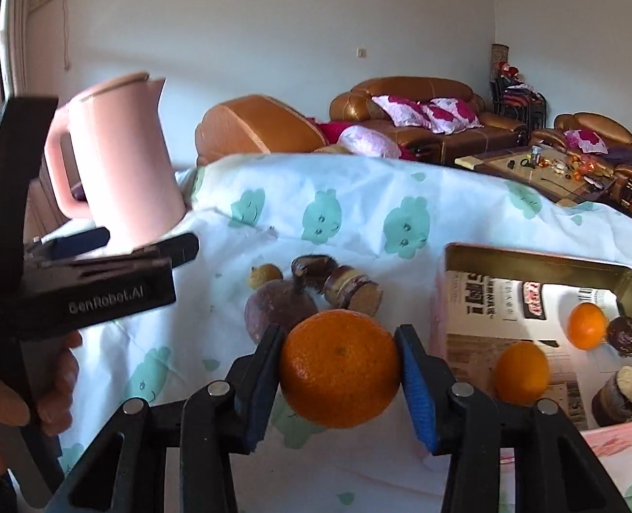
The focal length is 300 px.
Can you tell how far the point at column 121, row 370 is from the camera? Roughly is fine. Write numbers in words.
Eighteen centimetres
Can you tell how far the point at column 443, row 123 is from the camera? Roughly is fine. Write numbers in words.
Two hundred twenty-three centimetres
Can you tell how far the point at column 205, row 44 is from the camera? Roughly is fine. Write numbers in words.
One hundred seventy-three centimetres
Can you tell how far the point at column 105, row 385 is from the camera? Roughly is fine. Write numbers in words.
Seventeen centimetres
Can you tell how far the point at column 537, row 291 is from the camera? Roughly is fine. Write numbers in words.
Twenty centimetres
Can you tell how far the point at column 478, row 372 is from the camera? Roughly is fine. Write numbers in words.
Sixteen centimetres
